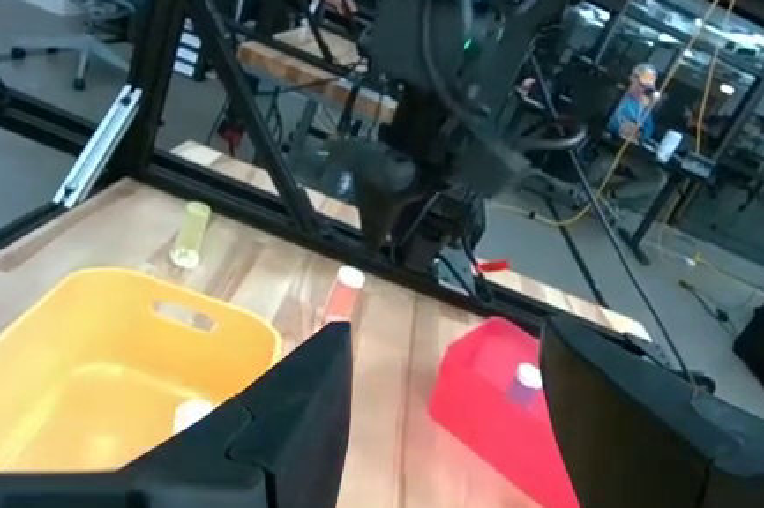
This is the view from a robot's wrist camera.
sideways offset the white cap at x=523, y=371 vs gripper
3.8 inches to the right or so.
Vertical offset of the white cap at x=523, y=371 w.r.t. gripper axis, tool frame.
Jog 9.2 inches down.
What's the along-axis gap between the gripper tips and the white cap at x=523, y=371?
Estimated 14.1 inches.
